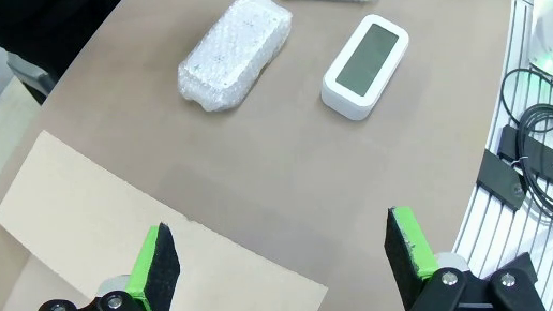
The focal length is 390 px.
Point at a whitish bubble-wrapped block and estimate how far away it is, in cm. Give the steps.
Location: (218, 74)
Edge pixels: (208, 33), (260, 71)
Apparent span = sqrt((260 - 208)^2 + (71 - 33)^2) = 64 px
Physical span ≈ 8.4 cm
Depth = focal length * physical span / apparent span = 390 * 8.4 / 64 = 51.2 cm
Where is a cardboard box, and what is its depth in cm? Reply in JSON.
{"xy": [68, 230], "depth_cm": 34.4}
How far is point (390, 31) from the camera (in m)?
0.492
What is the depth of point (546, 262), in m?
0.523
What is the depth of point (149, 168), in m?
0.480
